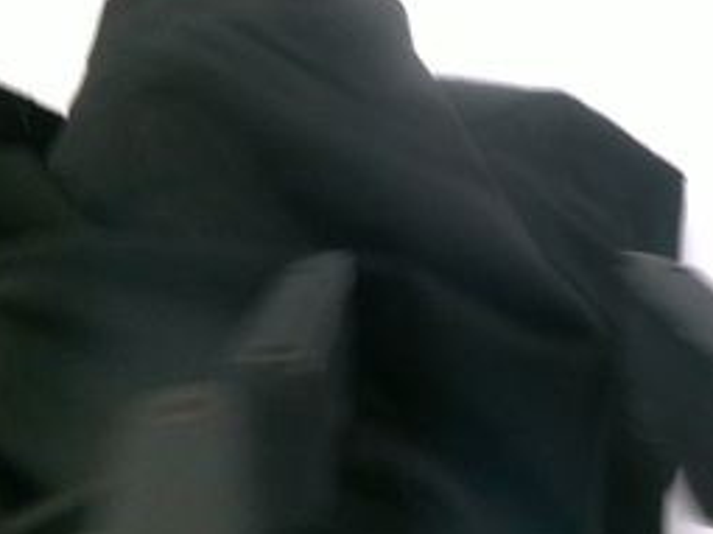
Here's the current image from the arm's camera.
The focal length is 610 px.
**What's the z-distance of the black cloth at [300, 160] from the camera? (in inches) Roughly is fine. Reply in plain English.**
That's 7 inches.

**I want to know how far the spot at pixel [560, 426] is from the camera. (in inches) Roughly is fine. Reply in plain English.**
5 inches from the camera.

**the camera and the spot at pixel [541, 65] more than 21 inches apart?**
nope

